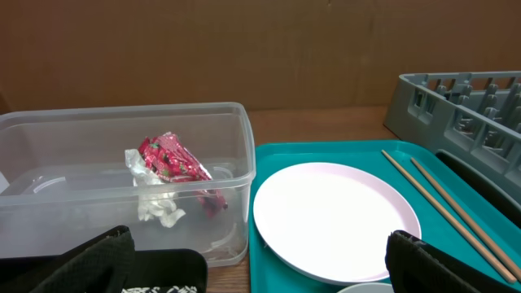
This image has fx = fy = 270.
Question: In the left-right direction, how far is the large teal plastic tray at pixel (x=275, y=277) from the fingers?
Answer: Right by 1.4 cm

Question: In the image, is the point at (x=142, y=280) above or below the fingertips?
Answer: Below

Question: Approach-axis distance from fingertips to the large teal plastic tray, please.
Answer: About 10.3 cm

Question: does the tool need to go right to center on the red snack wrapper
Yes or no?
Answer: No

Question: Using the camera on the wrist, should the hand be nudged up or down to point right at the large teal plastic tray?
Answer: Down

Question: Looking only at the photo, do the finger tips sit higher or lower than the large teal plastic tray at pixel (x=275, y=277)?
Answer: Higher

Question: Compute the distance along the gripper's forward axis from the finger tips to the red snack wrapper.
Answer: About 20.3 cm

